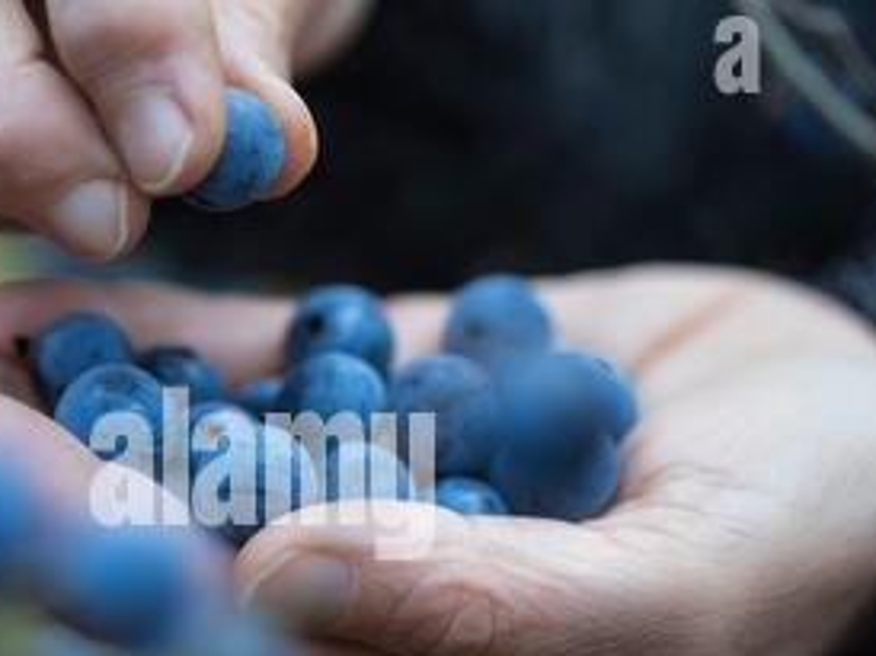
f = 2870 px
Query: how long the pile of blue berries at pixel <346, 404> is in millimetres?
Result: 75
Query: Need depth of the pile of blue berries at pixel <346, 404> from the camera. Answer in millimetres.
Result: 366
